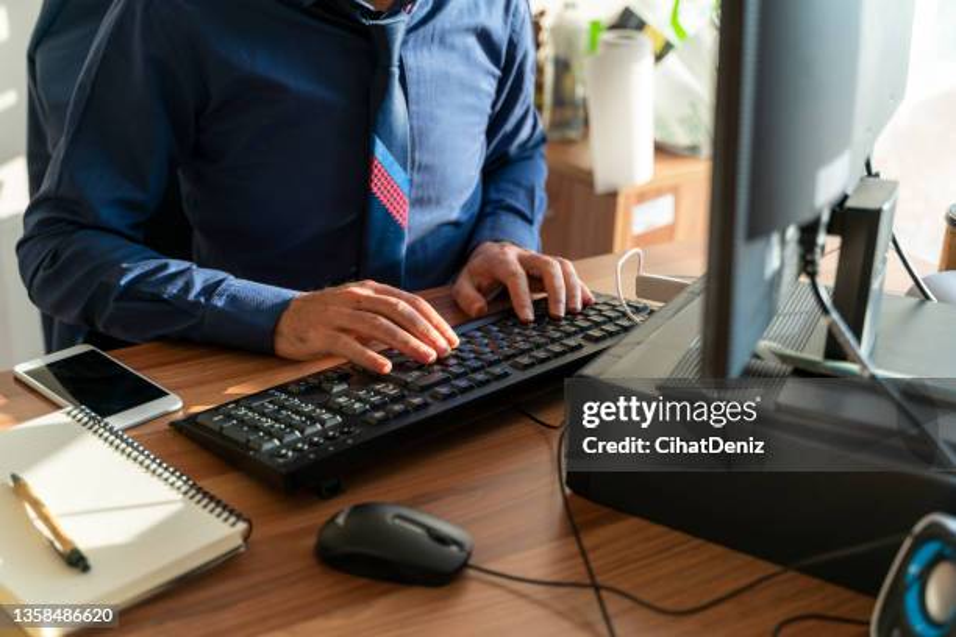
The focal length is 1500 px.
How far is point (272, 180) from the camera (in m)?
1.483
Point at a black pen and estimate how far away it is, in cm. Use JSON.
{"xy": [49, 525], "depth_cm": 97.4}
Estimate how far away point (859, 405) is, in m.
1.032
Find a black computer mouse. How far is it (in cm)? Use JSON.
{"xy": [394, 545], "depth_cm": 97.9}
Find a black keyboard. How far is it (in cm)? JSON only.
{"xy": [397, 400], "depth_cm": 113.5}
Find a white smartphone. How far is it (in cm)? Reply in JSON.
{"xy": [97, 386], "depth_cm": 120.8}
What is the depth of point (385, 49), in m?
1.441
